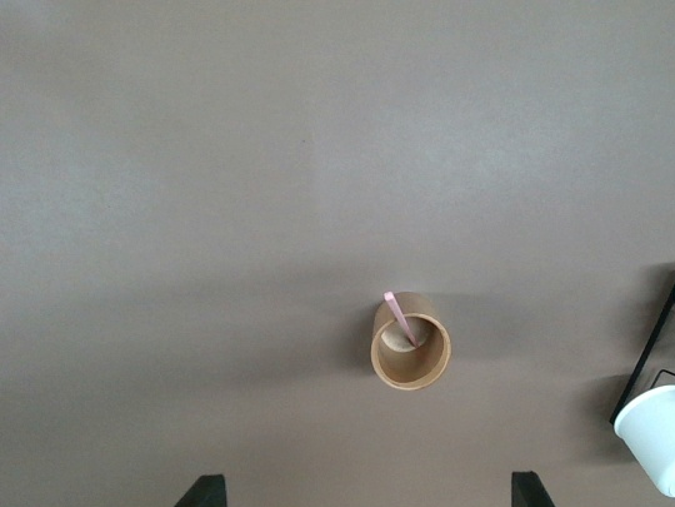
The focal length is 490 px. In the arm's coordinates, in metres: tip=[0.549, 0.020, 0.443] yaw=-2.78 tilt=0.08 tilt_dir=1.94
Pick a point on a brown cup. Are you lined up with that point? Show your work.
Brown cup: pixel (406, 368)
Going straight down, the gripper lands at: (390, 283)
Offset right in the image ~ 0.018 m
Offset up in the image ~ -0.091 m
Image right, in the arm's axes = (cos(yaw), sin(yaw)) = (cos(-2.78), sin(-2.78)) = (-0.935, -0.354)
Image up, in the arm's axes = (-sin(yaw), cos(yaw)) = (0.354, -0.935)
Move = offset right * image right + offset up * image up = 0.018 * (-0.935, -0.354) + (-0.091) * (0.354, -0.935) = (-0.049, 0.079) m
New position = tip + move = (0.549, 0.020) + (-0.049, 0.079) = (0.500, 0.099) m
Length of the move = sqrt((-0.049)**2 + 0.079**2) = 0.093 m
Lined up (within 0.02 m)? 0.093 >= 0.02, so no
